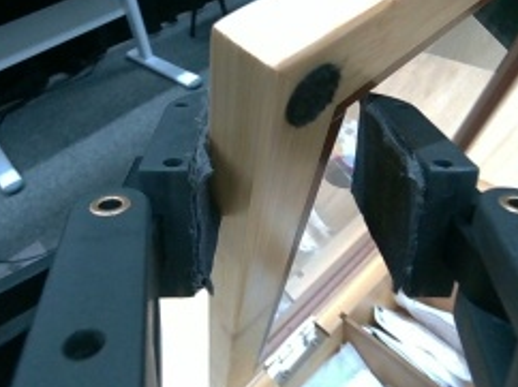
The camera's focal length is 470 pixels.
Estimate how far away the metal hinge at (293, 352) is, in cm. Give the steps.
Real size ≈ 3.7 cm
Endpoints: (270, 376), (318, 328)
Size in pixels = sqrt((318 - 270)^2 + (376 - 328)^2) = 68 px
Distance from the camera = focal length * real size / size in pixels = 470 * 3.7 / 68 = 25.6 cm
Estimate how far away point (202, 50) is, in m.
2.175
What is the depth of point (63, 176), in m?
1.581
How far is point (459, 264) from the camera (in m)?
0.078
